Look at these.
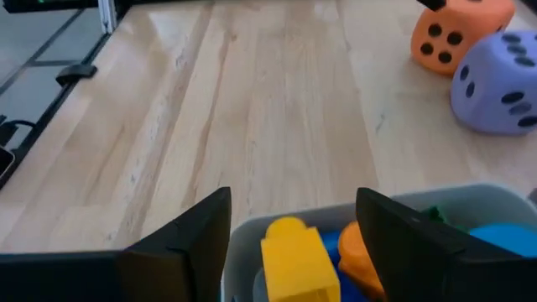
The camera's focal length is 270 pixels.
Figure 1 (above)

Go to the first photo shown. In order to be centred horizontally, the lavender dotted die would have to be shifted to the left.
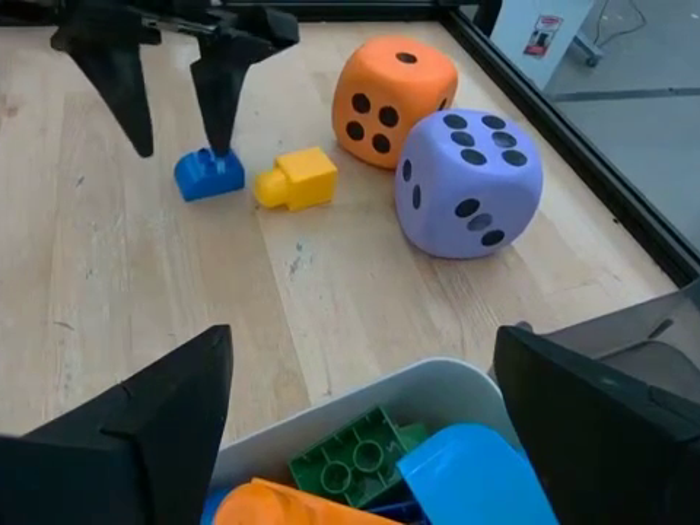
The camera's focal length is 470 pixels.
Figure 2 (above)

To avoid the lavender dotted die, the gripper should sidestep left.
